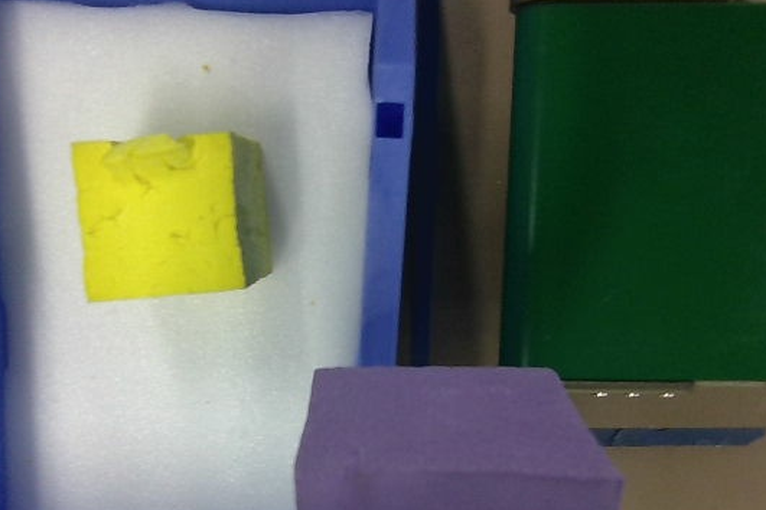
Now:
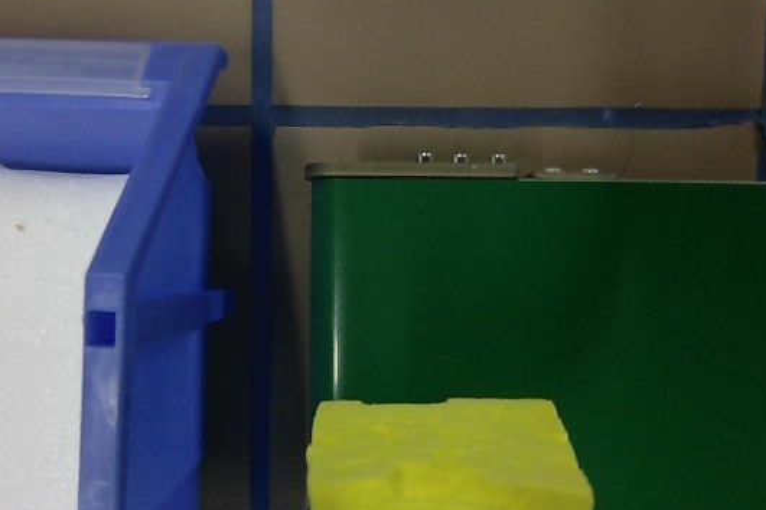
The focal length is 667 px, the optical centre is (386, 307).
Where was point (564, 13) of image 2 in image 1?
out of view
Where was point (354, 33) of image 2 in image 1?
out of view
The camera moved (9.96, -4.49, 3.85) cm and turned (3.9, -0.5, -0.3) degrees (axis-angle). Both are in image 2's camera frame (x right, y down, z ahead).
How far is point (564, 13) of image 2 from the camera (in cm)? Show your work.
Same point in image 1: out of view, so can't triangulate
Depth by eye ≈ 29.4 cm
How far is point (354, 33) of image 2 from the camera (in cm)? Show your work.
Same point in image 1: out of view, so can't triangulate
Depth by eye ≈ 29.6 cm
